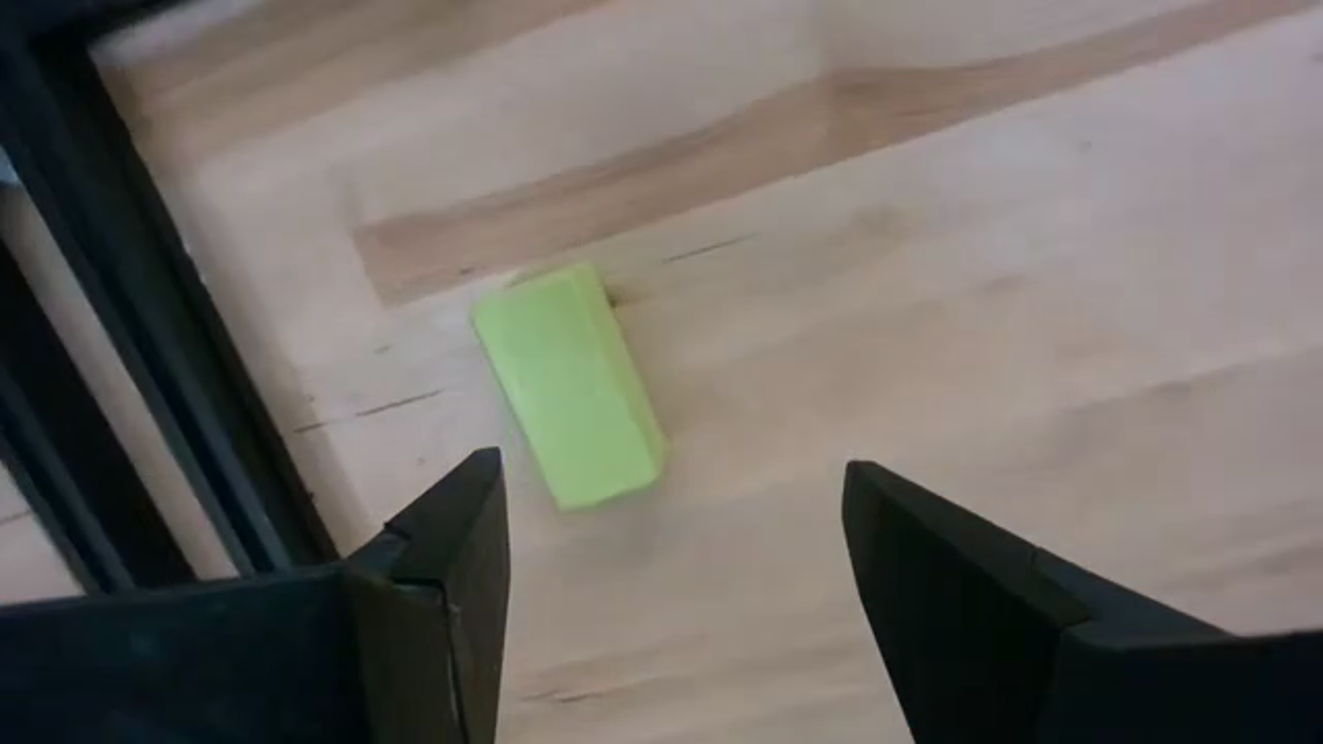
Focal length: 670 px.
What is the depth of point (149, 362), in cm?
18.8
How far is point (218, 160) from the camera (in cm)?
18.7
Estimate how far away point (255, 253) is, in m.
0.194
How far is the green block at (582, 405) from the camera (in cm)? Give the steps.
Real span ≈ 6.3 cm
Opposite edges: (525, 276), (622, 495)
Apparent span = √((622 − 525)² + (495 − 276)²) = 240 px
Depth = focal length × real span ÷ apparent span = 670 × 6.3 ÷ 240 = 17.6 cm
